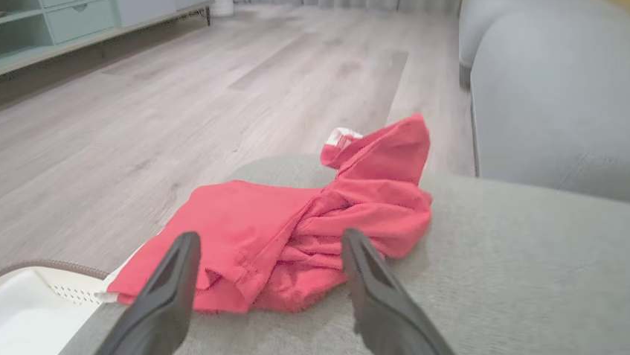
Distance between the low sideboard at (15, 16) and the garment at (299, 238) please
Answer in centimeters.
190.1 cm

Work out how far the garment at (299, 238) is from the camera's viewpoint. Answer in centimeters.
23.7 cm

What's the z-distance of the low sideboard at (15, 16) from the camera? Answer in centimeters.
144.0 cm

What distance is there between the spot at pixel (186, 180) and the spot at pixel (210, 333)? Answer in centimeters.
89.0 cm

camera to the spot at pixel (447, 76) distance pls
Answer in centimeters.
191.9 cm

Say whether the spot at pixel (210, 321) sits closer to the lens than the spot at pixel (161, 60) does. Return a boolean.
true

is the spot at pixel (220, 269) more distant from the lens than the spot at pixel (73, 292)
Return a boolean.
false

